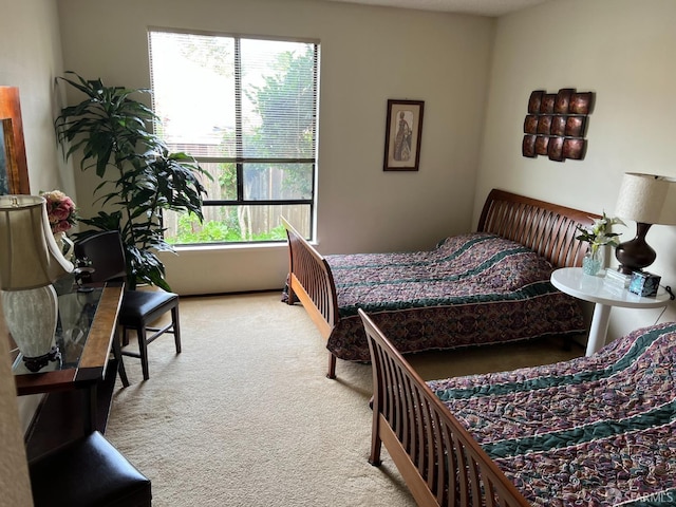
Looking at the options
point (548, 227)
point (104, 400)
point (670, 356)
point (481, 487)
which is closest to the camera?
point (481, 487)

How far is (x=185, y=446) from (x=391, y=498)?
3.53 feet

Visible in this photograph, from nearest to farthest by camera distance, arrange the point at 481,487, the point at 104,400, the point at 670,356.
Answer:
1. the point at 481,487
2. the point at 670,356
3. the point at 104,400

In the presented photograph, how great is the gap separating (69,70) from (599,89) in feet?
13.1

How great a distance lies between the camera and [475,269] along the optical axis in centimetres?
394

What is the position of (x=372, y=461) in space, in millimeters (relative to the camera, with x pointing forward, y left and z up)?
(2420, -170, -1028)

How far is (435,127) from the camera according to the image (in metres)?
4.73

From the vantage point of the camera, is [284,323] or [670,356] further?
[284,323]

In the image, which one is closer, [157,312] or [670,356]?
[670,356]

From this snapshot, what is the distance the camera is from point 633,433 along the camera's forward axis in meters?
1.97

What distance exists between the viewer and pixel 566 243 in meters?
3.75

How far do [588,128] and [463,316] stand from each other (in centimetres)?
171

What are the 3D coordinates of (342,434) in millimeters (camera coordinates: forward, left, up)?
(2643, -26, -980)

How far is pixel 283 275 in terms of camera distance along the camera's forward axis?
4.70m

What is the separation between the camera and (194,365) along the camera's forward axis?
10.8ft

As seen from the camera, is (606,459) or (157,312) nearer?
(606,459)

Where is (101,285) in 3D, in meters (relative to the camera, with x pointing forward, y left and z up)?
(2.66, 1.28, -0.18)

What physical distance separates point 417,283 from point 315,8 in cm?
249

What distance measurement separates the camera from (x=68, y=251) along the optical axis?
111 inches

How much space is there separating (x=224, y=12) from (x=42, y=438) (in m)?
3.32

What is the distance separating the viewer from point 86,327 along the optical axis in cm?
217

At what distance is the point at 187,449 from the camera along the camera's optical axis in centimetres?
249

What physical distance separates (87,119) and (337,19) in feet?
7.25
